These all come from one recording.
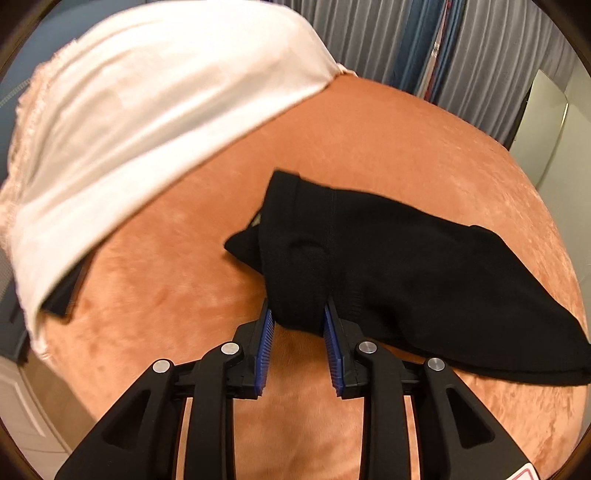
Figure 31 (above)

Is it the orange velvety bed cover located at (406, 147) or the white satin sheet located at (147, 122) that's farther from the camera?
The orange velvety bed cover.
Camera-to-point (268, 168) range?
353 millimeters.
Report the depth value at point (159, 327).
179 millimeters.
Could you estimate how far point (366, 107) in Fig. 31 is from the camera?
675 millimeters.
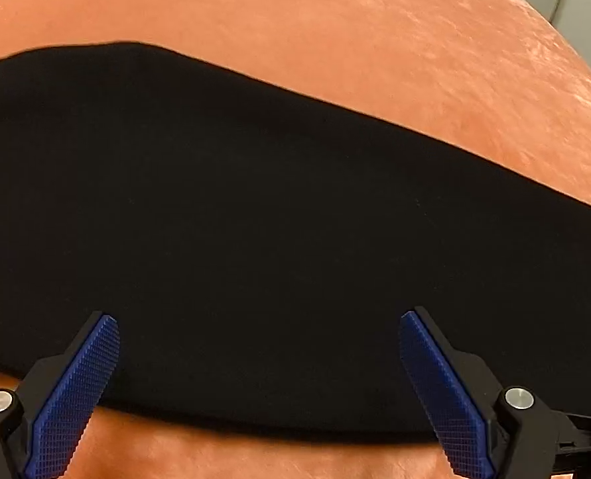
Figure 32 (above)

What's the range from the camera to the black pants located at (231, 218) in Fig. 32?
209 millimeters.
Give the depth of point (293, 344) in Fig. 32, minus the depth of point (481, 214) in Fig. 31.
-189 millimeters.
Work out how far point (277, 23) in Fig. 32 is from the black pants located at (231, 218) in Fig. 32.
270 millimeters.
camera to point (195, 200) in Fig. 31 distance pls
288 millimeters.
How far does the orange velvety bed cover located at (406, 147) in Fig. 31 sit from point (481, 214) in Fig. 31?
251 millimeters.
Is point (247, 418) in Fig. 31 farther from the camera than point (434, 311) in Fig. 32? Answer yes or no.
No.
